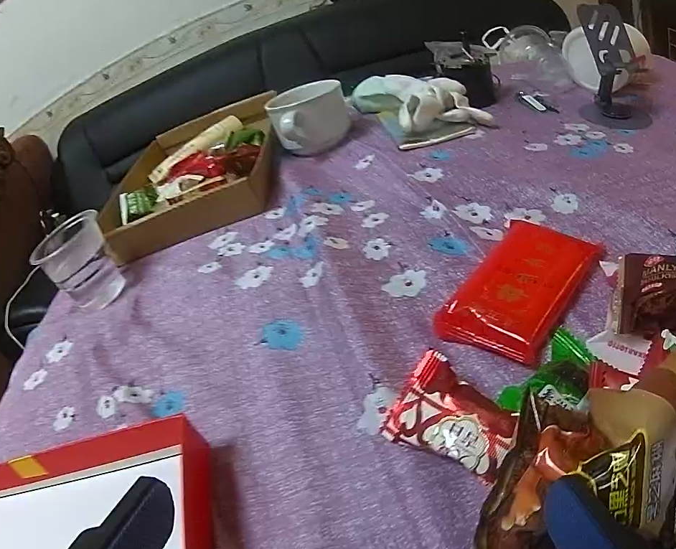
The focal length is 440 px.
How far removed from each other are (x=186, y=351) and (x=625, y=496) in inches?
10.04

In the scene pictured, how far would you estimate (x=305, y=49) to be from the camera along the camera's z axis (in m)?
1.275

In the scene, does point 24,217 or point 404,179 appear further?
point 24,217

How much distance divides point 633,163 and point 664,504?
11.90 inches

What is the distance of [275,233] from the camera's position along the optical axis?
35.7 cm

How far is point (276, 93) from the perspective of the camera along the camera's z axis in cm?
59.5

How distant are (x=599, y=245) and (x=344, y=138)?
0.310 m

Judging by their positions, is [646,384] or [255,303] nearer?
[646,384]

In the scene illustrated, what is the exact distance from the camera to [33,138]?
1.424 meters

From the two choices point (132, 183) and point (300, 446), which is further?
point (132, 183)

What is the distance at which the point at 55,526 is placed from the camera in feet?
0.603

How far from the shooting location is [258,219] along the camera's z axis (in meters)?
0.391

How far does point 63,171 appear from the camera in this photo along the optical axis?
4.465 feet

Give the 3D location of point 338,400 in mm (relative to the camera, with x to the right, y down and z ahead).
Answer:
(0, 61, 210)

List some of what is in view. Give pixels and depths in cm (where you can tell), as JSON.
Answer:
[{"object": "flat red packet", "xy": [516, 300], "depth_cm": 20.8}, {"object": "phone stand", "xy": [609, 67], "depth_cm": 34.7}, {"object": "black sofa", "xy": [380, 29], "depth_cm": 125.7}, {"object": "cloth", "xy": [423, 102], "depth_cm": 40.3}, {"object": "white mug", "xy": [308, 117], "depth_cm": 43.7}, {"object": "clear plastic cup", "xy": [74, 259]}]

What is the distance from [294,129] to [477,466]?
365 millimetres

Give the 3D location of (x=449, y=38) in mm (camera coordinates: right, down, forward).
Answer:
(342, -778, 1259)

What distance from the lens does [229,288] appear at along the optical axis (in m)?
0.310
